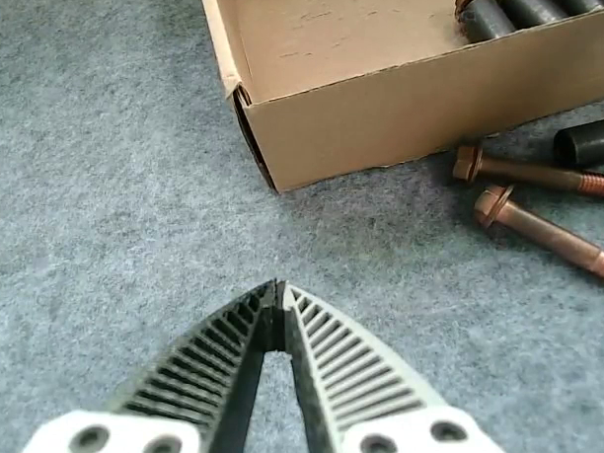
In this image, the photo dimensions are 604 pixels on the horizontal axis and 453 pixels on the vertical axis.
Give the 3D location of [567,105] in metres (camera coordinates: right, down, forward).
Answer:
(0.113, -0.052, 0.190)

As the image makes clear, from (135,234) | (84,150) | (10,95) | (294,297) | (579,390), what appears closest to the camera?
(294,297)

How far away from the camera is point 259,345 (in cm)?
11.4

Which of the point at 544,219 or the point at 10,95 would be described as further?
the point at 10,95

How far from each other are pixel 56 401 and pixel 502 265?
0.592 ft

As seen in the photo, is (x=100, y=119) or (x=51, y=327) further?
(x=100, y=119)

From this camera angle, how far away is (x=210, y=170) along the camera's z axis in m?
0.21

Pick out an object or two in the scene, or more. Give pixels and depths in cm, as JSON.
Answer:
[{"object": "box", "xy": [379, 107], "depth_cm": 16.0}]

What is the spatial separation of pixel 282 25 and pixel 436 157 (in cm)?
11.9

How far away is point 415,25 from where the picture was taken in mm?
230

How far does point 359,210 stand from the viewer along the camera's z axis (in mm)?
190

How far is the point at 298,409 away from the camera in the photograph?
15.9 cm

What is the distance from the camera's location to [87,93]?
254mm

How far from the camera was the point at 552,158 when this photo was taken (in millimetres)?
185

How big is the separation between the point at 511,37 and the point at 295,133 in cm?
7.7

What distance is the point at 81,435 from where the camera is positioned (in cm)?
7.3

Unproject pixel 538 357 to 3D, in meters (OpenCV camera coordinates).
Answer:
(0.081, 0.045, 0.153)

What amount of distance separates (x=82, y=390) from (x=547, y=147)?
0.21 m
